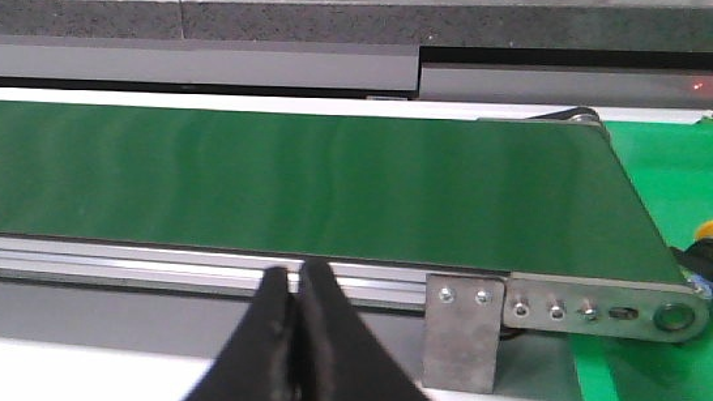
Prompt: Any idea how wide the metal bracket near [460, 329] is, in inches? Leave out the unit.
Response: 1.3

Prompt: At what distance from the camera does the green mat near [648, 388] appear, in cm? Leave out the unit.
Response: 31.2

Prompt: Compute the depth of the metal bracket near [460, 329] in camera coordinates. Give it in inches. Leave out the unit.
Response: 11.8

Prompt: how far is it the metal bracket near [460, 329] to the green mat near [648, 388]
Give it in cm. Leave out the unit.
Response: 9.9

